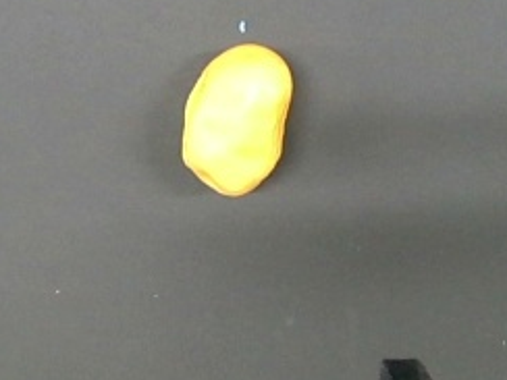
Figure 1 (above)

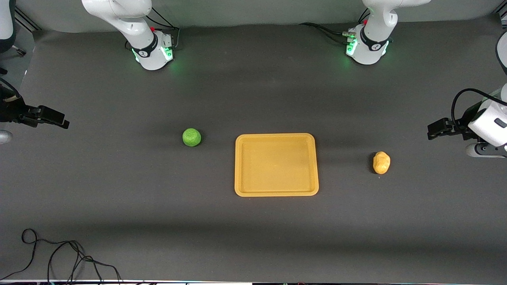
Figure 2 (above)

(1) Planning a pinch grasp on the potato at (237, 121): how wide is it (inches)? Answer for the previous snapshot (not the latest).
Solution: I'd estimate 2.5 in.
